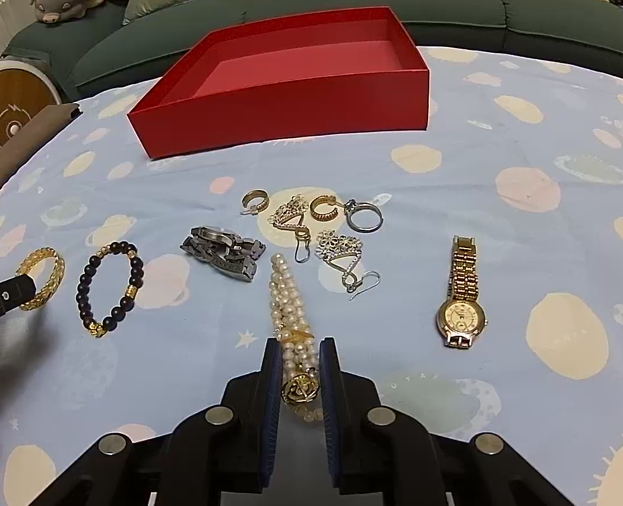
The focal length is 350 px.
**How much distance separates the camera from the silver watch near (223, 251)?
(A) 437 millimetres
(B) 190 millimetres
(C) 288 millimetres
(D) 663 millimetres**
B

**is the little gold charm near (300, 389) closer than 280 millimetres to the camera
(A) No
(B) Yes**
B

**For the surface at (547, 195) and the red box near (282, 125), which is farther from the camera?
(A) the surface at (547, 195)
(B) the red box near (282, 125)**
B

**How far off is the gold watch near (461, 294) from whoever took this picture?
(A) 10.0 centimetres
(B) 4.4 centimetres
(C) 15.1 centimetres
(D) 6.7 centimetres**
C

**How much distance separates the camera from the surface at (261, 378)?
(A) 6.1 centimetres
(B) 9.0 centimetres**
B

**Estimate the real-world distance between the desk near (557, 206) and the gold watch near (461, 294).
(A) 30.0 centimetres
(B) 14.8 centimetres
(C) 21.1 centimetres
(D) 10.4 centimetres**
D

